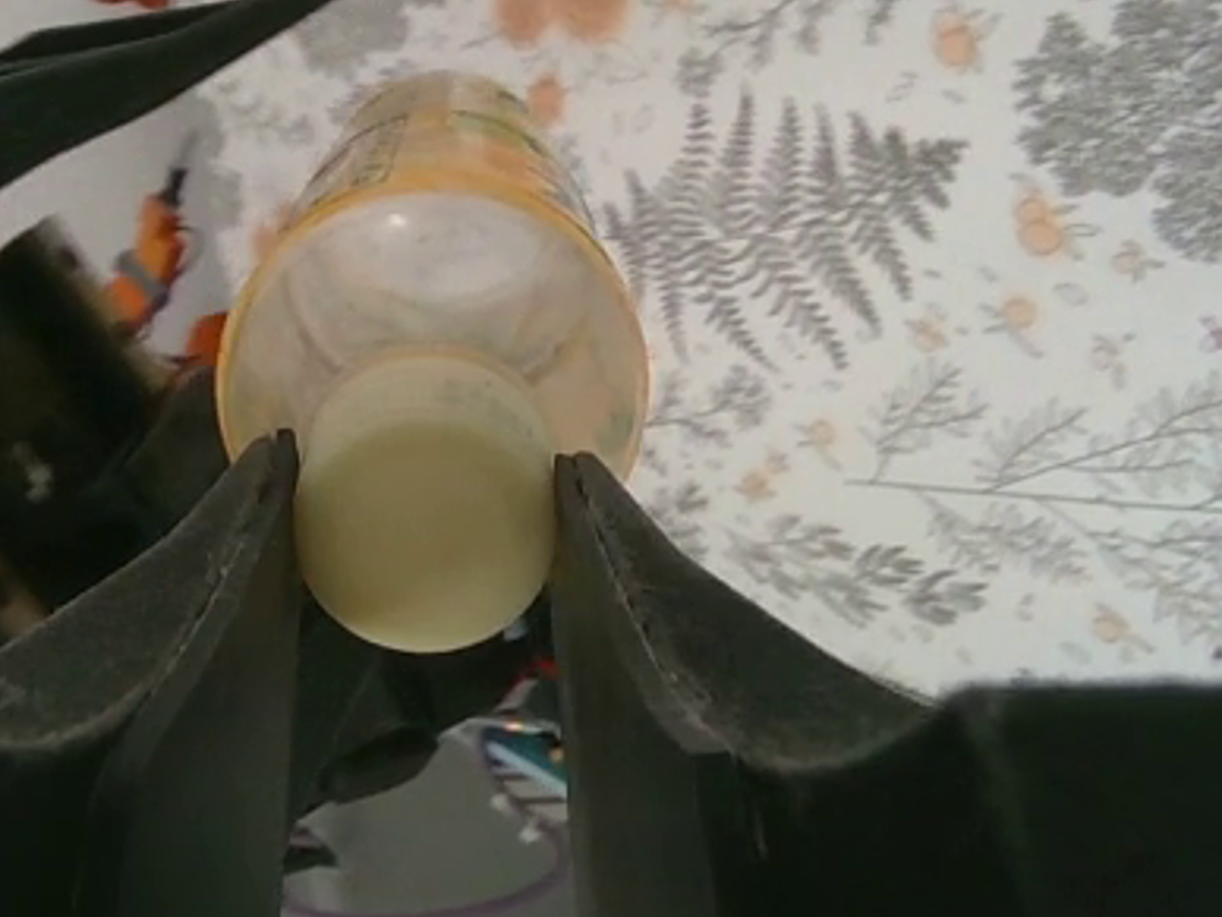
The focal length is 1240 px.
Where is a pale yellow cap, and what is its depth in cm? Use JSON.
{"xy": [423, 502], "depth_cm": 13.8}
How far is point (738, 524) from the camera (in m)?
0.476
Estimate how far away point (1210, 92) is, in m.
0.306
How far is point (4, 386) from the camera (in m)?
0.232
